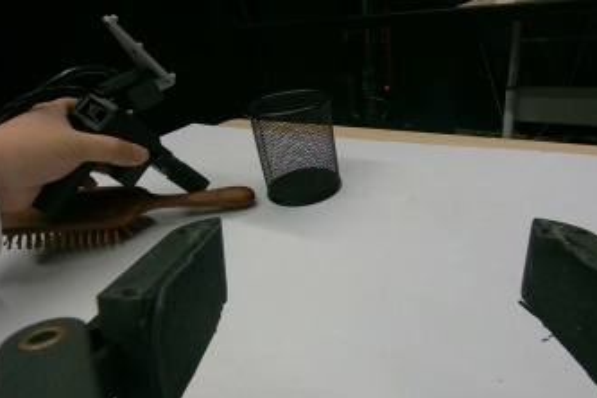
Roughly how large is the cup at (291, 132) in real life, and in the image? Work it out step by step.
Physical span ≈ 12.1 cm
Edge pixels: (287, 92), (300, 205)
Span in pixels = √((300 - 287)² + (205 - 92)²) = 114 px
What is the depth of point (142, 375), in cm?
6.5
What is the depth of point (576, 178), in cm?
37.7
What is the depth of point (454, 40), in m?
1.848
